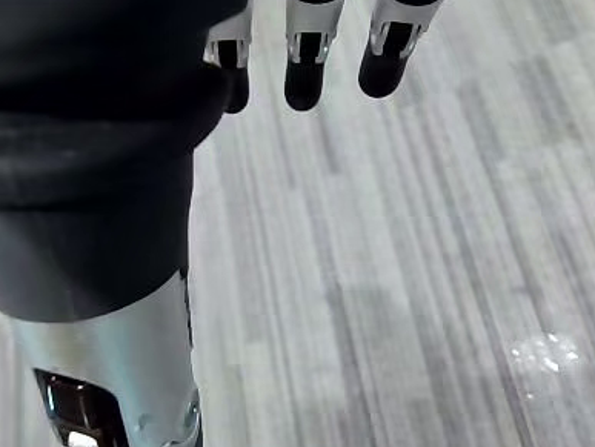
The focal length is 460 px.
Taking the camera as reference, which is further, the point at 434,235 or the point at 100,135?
the point at 434,235

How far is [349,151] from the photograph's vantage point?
2.358 feet

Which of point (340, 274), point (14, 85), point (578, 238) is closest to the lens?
point (14, 85)

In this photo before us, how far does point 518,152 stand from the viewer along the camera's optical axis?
618 mm

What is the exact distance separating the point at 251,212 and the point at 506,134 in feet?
1.261

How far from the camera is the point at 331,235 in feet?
2.316

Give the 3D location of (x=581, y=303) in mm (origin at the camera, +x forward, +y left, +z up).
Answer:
(561, -306, -86)

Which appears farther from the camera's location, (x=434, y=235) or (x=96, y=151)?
(x=434, y=235)

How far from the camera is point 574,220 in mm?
580

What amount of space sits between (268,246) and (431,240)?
0.249 metres

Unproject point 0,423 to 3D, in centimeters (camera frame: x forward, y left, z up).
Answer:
(102.0, 68.5, -46.4)

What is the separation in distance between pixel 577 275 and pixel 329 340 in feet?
0.994

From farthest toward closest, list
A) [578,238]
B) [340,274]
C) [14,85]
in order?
[340,274] → [578,238] → [14,85]

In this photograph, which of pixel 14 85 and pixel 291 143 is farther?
pixel 291 143

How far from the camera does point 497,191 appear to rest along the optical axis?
2.029ft

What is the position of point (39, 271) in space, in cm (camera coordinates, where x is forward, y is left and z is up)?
(6.6, 3.8, -0.7)

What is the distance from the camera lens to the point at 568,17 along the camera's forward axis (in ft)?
2.051

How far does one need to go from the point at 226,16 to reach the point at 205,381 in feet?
2.542

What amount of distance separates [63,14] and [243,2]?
0.024 metres

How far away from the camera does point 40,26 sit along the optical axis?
0.156 feet

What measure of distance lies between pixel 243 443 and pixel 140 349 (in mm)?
703

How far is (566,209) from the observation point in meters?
0.585

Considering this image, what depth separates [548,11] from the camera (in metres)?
0.636
